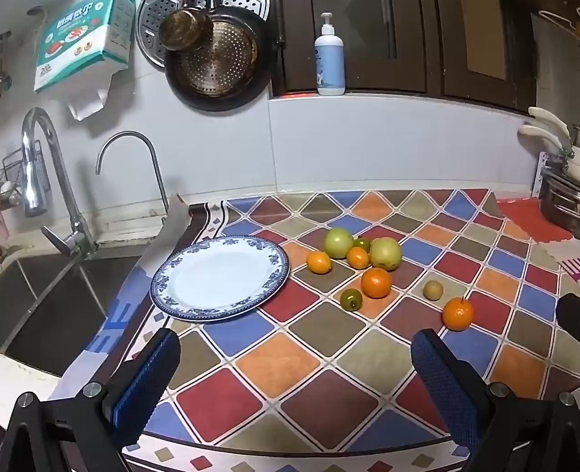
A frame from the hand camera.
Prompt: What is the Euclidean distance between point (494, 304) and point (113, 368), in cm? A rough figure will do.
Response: 51 cm

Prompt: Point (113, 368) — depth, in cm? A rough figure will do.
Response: 27 cm

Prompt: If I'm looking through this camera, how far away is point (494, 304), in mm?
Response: 305 mm

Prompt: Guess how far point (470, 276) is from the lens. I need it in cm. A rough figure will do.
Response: 36 cm

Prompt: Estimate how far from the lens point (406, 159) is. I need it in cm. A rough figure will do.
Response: 57 cm

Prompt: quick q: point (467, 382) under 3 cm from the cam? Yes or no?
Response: No

